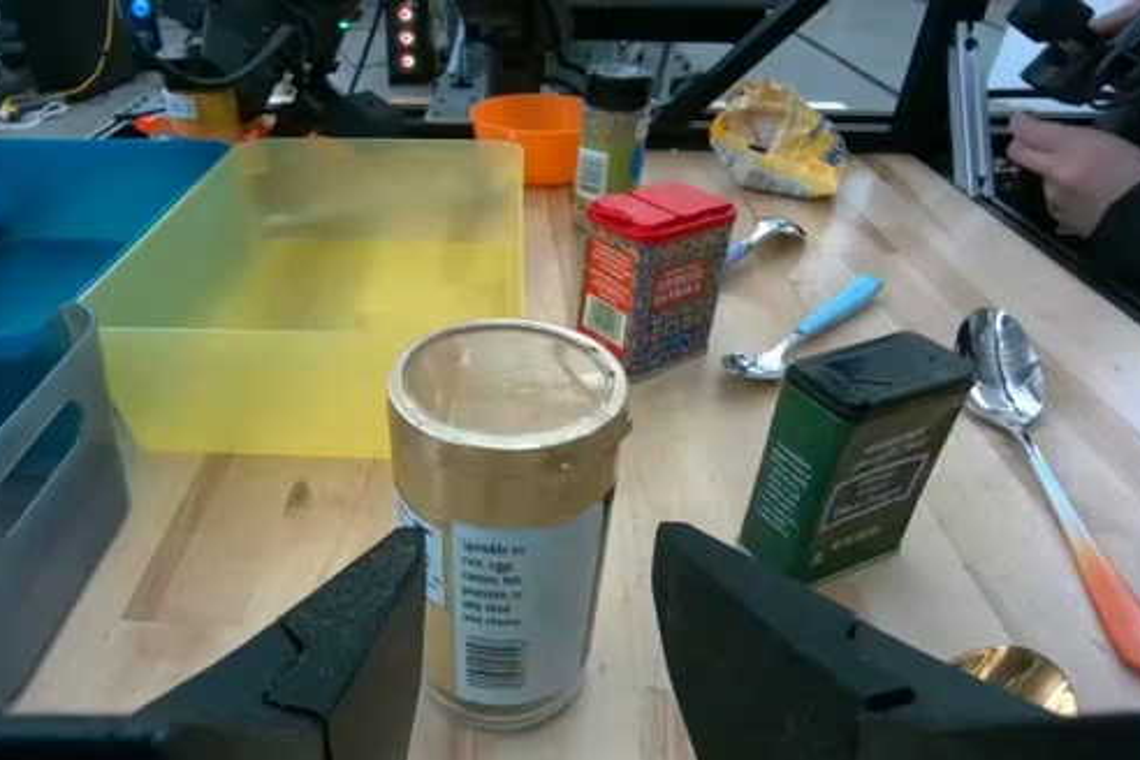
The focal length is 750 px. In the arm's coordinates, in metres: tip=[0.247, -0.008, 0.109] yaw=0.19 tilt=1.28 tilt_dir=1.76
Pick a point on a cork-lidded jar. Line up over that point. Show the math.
Cork-lidded jar: at (503, 522)
Going straight down, the gripper lands: below the picture
Error right in the picture ≈ -0.004 m
Error up in the picture ≈ 0.051 m
Picture right, in the arm's axes = (cos(yaw), sin(yaw)) = (cos(0.19), sin(0.19)) = (0.982, 0.189)
Picture up, in the arm's axes = (-sin(yaw), cos(yaw)) = (-0.189, 0.982)
Move = error right * picture right + error up * picture up = -0.004 * (0.982, 0.189) + 0.051 * (-0.189, 0.982) = (-0.014, 0.049) m
Target = tip + move = (0.247, -0.008) + (-0.014, 0.049) = (0.233, 0.041) m
Length of the move = sqrt((-0.014)^2 + 0.049^2) = 0.051 m
Lined up to begin with (within 0.02 m)? 0.051 >= 0.02, so no
